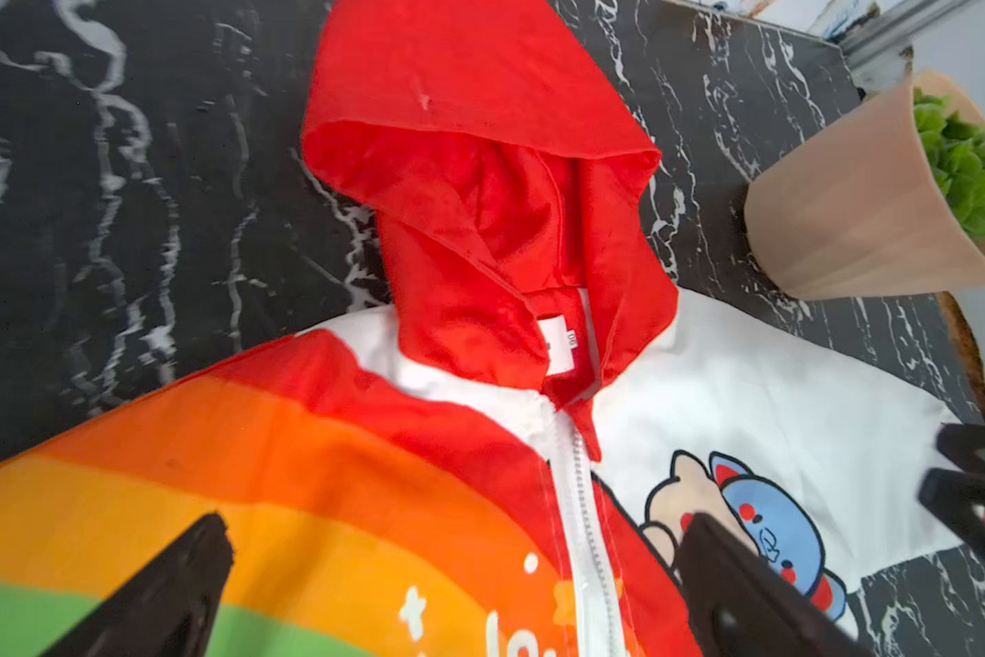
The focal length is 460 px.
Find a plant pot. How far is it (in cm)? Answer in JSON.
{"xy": [853, 225], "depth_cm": 30.1}
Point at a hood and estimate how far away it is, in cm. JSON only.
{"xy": [471, 127], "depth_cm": 24.4}
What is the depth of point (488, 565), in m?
0.22
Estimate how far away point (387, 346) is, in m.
0.22
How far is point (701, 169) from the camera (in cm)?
38.0
